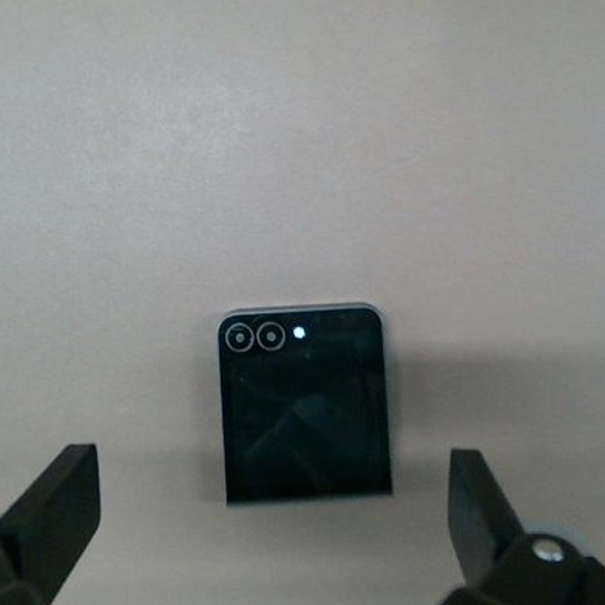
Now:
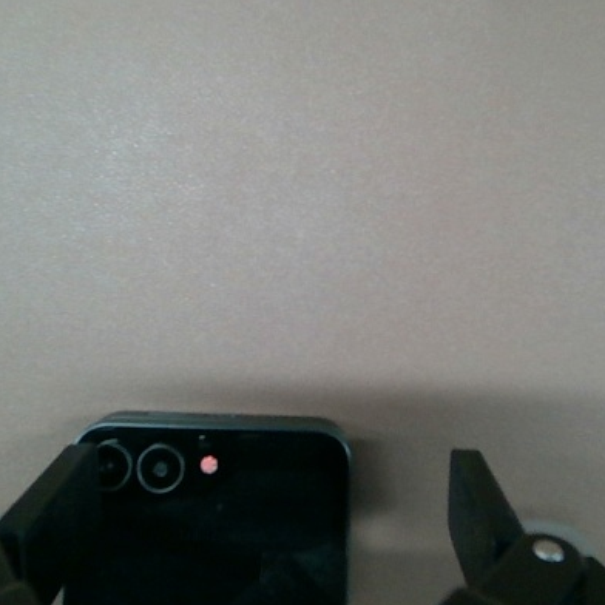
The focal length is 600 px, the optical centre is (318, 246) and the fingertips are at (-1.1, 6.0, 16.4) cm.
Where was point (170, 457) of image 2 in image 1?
[276, 329]
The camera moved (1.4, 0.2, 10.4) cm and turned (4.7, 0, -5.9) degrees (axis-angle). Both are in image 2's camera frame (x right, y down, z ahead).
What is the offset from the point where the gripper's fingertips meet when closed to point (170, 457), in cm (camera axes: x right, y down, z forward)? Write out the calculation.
In image 1: (276, 329)
Lens distortion: small
Corrected for the turn = (276, 329) rotated by (-4.7, 0, 5.9) degrees = (264, 375)
Parallax in x = 264 - 170 = 94 px
Pixels from centre = 264 - 318 = -54 px
Depth = (focal length · move right - pixels from centre · move ahead) / parallax = (600 · 1.4 - (-54) · 10.4) / 94 = (840 - (-561.6)) / 94 = 1401.6 / 94 = 14.9 cm
Right of the camera = (x - centre x) · depth / focal length = (170 - 318) · 14.9 / 600 = -3.7 cm
Down from the camera = (y - centre y) · depth / focal length = (457 - 246) · 14.9 / 600 = 5.2 cm
From the fingertips = (right, down, depth) - fingertips = (-3.7, 5.2, 14.9) - (-1.1, 6.0, 16.4) = (-2.6, -0.8, -1.5) cm
If I closed now, would that point be between the fingertips? maybe
